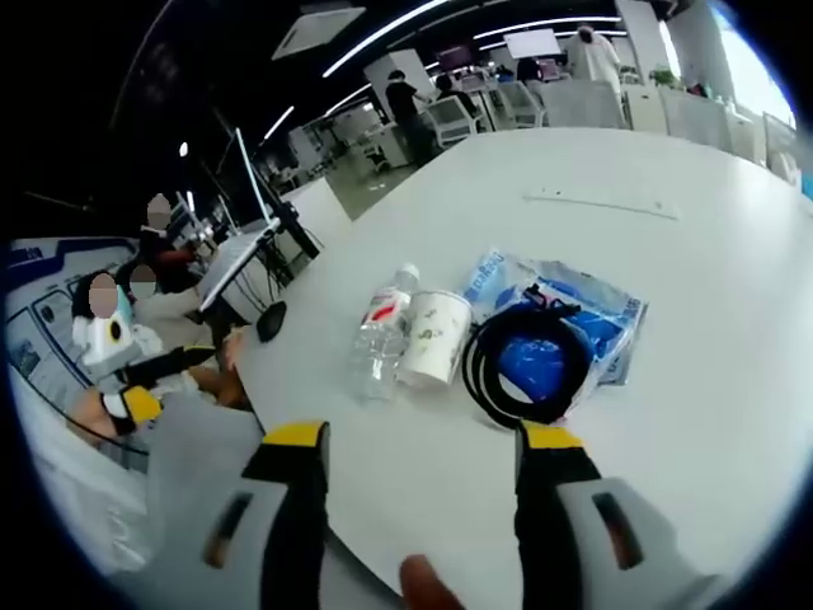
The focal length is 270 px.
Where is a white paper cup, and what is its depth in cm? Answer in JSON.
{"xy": [432, 336], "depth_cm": 23.4}
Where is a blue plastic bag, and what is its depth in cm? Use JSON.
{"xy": [607, 315], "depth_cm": 19.4}
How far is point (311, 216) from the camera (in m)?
1.846
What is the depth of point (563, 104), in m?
0.955
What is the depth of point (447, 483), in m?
0.191
